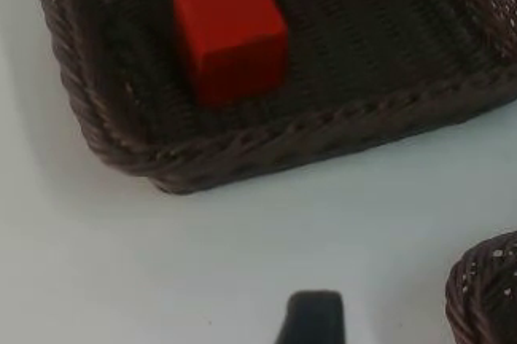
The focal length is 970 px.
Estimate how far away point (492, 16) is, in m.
0.602
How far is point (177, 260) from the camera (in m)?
0.503
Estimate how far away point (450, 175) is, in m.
0.552
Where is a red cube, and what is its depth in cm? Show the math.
Position in the image: (229, 24)
Endpoints: (179, 48), (285, 25)
Size in pixels = sqrt((285 - 179)**2 + (48 - 25)**2) = 108 px
True size ~ 5.9 cm
Distance from the camera = focal length * true size / size in pixels = 970 * 5.9 / 108 = 53.0 cm
